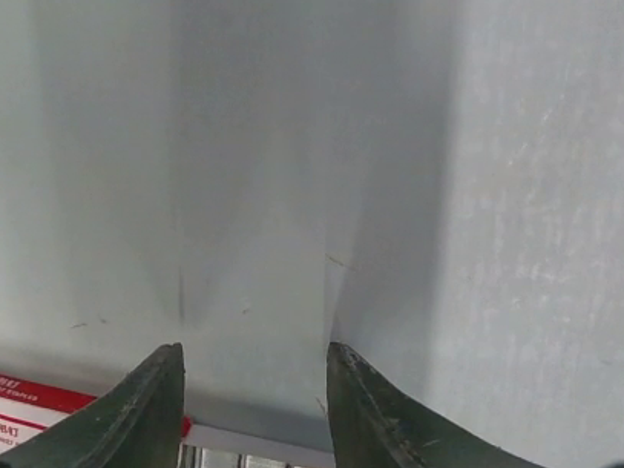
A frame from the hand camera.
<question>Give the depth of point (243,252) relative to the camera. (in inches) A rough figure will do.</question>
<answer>6in</answer>
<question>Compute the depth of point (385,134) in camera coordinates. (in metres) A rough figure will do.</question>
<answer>0.13m</answer>
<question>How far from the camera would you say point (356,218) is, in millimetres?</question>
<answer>140mm</answer>
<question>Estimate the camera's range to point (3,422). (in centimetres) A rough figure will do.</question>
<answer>17cm</answer>
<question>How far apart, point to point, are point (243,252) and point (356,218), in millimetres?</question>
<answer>29mm</answer>
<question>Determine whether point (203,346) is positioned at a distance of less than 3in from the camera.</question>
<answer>No</answer>
